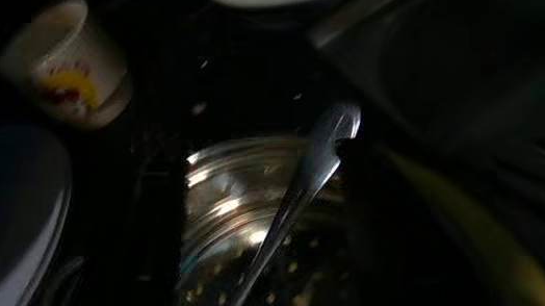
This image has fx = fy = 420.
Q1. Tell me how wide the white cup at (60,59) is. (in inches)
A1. Best guess: 3.1 inches.

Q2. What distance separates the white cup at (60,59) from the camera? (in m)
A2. It's 0.326 metres away.

